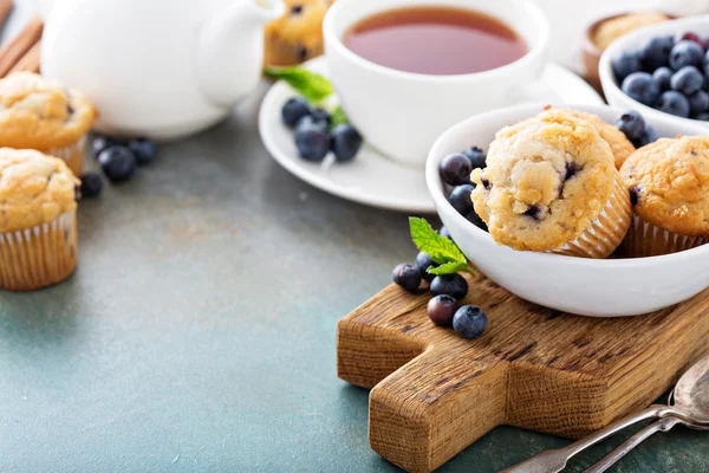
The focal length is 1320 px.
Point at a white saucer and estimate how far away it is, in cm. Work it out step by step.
Position in the image: (370, 162)
Endpoints: (275, 160), (602, 103)
Size in the image = √((602 - 275)² + (160 - 103)²) = 332 px
Actual size ≈ 16.2 cm
Depth = focal length × actual size / size in the image = 1320 × 16.2 / 332 = 64.4 cm
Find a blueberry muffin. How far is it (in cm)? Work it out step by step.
Position in the image: (553, 188)
Endpoints: (488, 151), (626, 231)
Size in the image = √((626 - 488)² + (231 - 151)²) = 160 px
Actual size ≈ 5.9 cm
Depth = focal length × actual size / size in the image = 1320 × 5.9 / 160 = 48.7 cm
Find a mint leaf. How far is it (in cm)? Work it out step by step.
Position in the image: (303, 82)
Endpoints: (266, 67), (331, 92)
Size in the image = √((331 - 266)² + (92 - 67)²) = 70 px
Actual size ≈ 3.6 cm
Depth = focal length × actual size / size in the image = 1320 × 3.6 / 70 = 67.9 cm
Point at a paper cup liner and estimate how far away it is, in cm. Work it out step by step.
Position in the image: (604, 227)
Endpoints: (580, 257), (629, 195)
Size in the image = √((629 - 580)² + (257 - 195)²) = 79 px
Actual size ≈ 3.0 cm
Depth = focal length × actual size / size in the image = 1320 × 3.0 / 79 = 50.1 cm
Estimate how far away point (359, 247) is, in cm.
60.1
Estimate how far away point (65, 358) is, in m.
0.539
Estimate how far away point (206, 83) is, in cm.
64.8
